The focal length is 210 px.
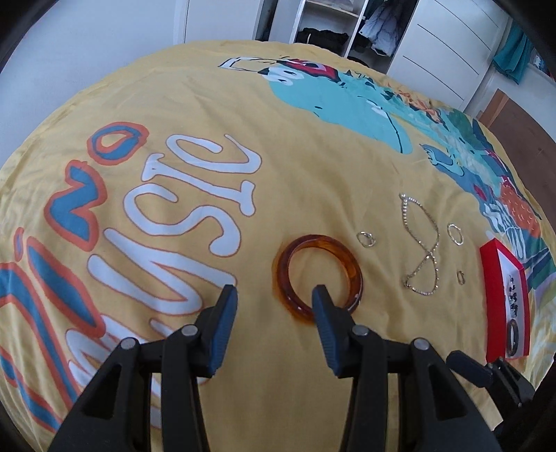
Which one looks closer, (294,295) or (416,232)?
(294,295)

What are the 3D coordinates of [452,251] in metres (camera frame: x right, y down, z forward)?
(0.249, 0.023, 0.222)

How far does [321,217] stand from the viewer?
197mm

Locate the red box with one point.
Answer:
(489,277)

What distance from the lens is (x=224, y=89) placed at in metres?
0.295

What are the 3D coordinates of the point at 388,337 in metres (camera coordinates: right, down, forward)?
(0.096, 0.087, 0.147)

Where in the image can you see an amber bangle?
(334,245)

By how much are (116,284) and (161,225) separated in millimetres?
59

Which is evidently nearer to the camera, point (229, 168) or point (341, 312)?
point (341, 312)

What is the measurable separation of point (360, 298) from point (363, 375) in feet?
0.387

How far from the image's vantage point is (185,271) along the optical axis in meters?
0.138

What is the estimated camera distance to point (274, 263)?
162 millimetres

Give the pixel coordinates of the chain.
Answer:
(426, 257)

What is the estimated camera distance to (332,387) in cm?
11.8

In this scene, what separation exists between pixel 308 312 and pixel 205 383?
8.6cm

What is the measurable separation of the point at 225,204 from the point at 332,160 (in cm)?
14.7

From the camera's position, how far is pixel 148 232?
146 mm

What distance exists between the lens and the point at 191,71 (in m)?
0.336

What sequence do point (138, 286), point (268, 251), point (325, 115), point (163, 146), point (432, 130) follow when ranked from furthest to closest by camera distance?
point (432, 130)
point (325, 115)
point (163, 146)
point (268, 251)
point (138, 286)

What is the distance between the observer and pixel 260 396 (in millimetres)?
106
